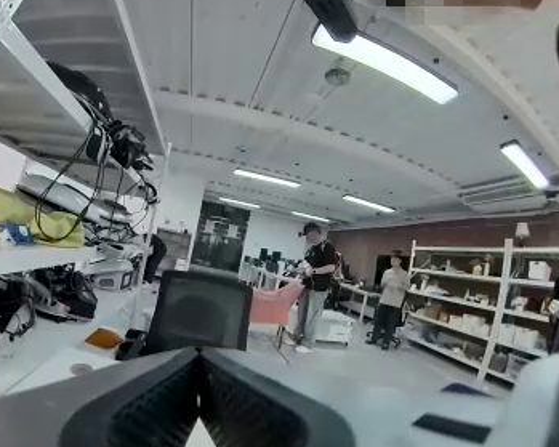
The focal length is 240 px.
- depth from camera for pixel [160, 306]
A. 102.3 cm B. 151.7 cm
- A. 102.3 cm
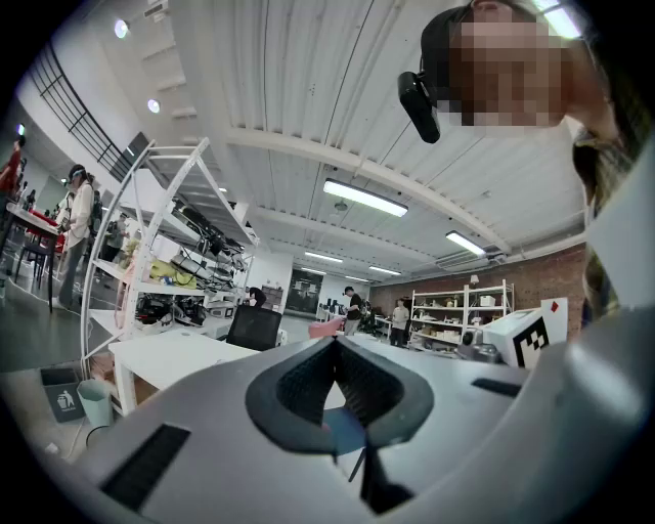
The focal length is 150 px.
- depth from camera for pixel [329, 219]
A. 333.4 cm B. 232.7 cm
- A. 333.4 cm
